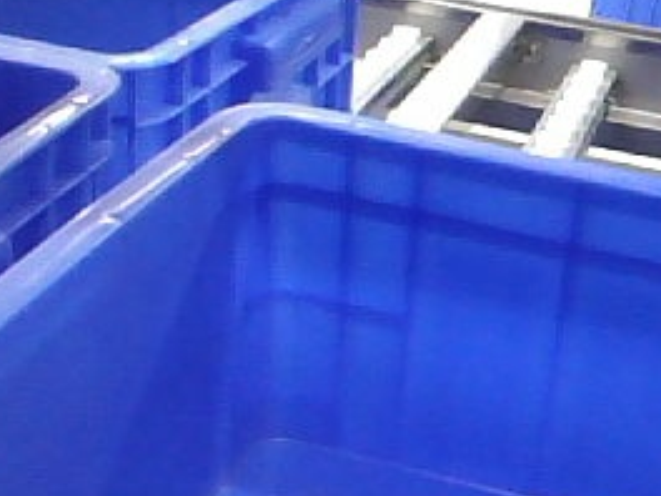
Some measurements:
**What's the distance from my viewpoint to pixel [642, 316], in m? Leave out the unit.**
0.444

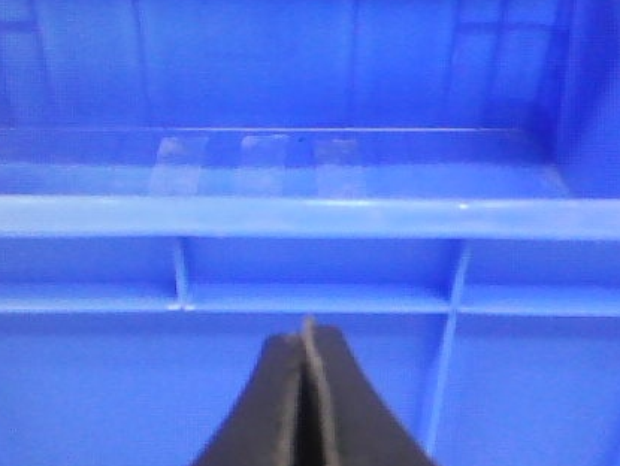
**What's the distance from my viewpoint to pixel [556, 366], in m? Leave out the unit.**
0.195

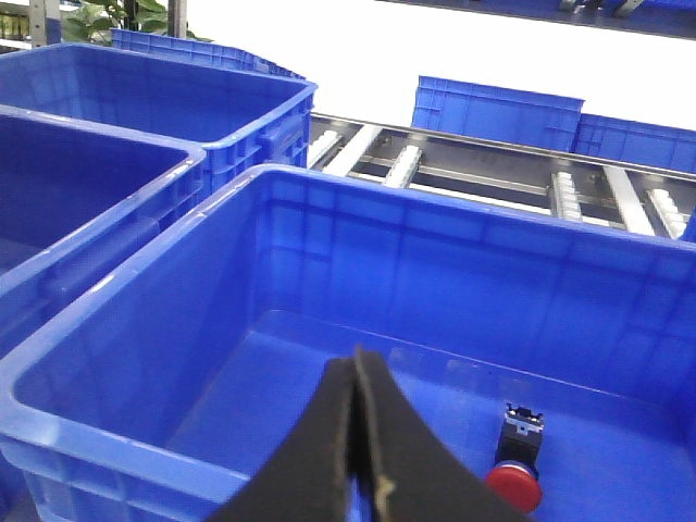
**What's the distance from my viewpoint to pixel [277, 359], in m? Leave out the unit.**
0.472

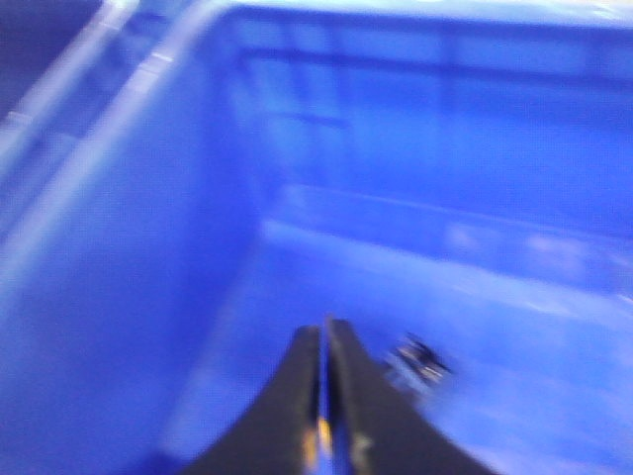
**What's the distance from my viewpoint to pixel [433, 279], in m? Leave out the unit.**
0.316

